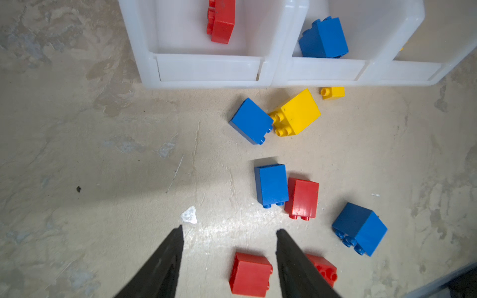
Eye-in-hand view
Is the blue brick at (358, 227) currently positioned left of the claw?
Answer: No.
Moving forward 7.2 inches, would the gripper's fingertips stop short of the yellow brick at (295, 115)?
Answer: No.
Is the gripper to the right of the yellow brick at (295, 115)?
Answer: No.
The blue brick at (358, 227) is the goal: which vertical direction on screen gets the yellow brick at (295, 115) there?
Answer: Down.
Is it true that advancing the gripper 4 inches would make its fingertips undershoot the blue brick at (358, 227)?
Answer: No.
